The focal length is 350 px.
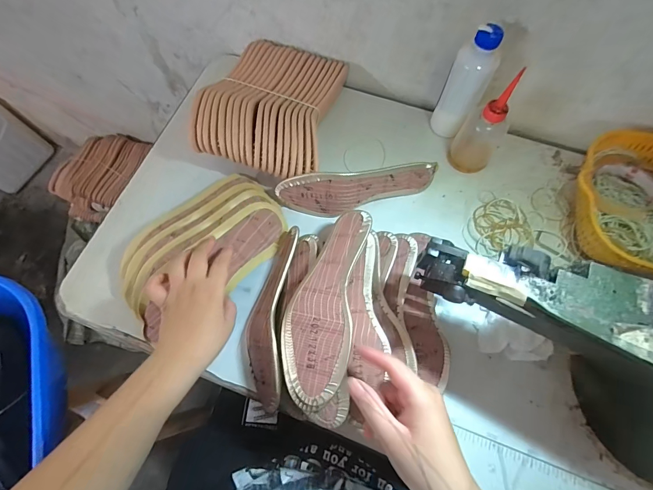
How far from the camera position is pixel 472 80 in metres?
0.463

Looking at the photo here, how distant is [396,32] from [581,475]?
2.037ft

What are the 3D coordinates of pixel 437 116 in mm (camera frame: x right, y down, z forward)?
(176, -205, 550)

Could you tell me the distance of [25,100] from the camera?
117.9 centimetres

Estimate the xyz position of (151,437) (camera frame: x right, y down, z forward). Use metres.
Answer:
(-0.183, 0.201, 0.362)

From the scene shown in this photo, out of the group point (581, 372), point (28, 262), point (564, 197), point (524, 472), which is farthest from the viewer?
point (28, 262)

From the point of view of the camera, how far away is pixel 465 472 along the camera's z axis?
0.954 ft

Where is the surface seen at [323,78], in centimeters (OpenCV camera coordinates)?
(-0.4, -27.1, 56.5)

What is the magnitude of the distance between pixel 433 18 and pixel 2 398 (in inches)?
32.29

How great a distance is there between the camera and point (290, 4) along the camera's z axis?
0.521 meters

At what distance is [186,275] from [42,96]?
118.7 centimetres

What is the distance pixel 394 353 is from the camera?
40.4 centimetres

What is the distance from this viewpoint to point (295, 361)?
38.1cm

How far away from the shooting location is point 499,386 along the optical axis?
0.446 metres

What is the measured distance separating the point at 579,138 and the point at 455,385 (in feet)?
1.360

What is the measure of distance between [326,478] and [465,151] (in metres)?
0.474

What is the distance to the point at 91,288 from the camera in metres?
0.505

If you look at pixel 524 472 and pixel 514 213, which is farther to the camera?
pixel 514 213

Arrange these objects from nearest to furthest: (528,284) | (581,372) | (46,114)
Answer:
1. (528,284)
2. (581,372)
3. (46,114)

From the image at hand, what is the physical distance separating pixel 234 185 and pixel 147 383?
0.294 m

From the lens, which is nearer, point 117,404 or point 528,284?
point 528,284

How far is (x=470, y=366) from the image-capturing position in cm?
46.1

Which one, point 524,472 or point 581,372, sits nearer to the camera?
point 524,472
